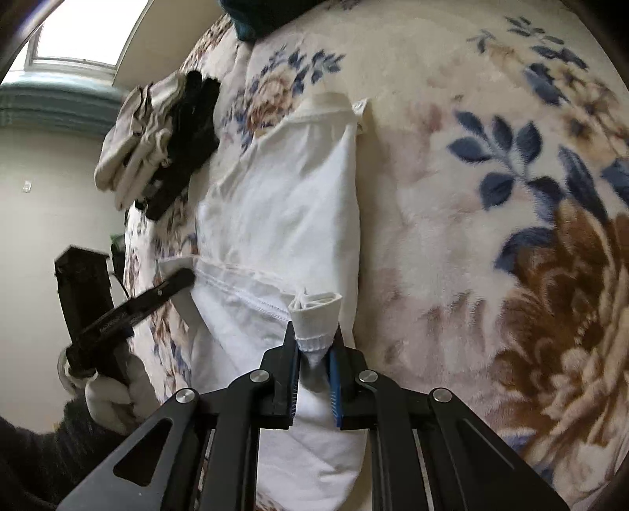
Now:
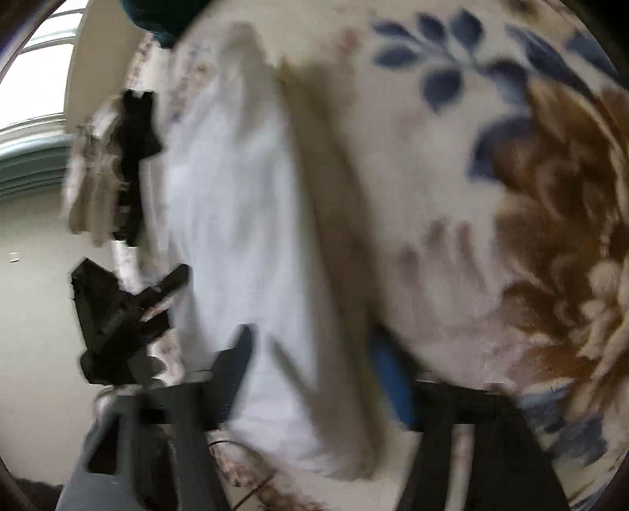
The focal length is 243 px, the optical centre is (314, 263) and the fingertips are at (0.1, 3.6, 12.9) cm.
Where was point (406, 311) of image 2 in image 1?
[422, 356]
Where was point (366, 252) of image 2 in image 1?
[401, 304]
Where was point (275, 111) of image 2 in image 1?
[345, 157]
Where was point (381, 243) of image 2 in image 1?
[414, 299]
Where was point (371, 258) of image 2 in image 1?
[404, 309]
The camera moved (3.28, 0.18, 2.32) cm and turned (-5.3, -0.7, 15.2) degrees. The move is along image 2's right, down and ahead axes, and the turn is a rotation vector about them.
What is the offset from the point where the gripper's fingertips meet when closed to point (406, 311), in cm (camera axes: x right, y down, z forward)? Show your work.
In image 1: (422, 356)
Lens distortion: too large to triangulate
Depth by eye: about 11.2 cm
Right of the camera: about 4.5 cm
Down from the camera: about 2.4 cm
Offset = (right, down, depth) - fingertips = (4.5, 2.4, 11.2) - (0.1, 3.6, 12.9) = (4.4, -1.2, -1.7) cm
Is that point where the fingertips would close? maybe
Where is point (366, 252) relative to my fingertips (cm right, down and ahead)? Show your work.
In image 1: (401, 304)
Lens distortion: too large to triangulate
Depth by eye: about 12.3 cm
Right of the camera = (x - centre x) * depth / focal length = (366 - 314) * 12.3 / 243 = 2.6 cm
Down from the camera = (y - centre y) * depth / focal length = (252 - 263) * 12.3 / 243 = -0.6 cm
Offset = (right, down, depth) - fingertips = (2.6, -0.6, 12.3) - (0.1, 3.6, 12.9) = (2.5, -4.2, -0.6) cm
Is that point where the fingertips would close? no
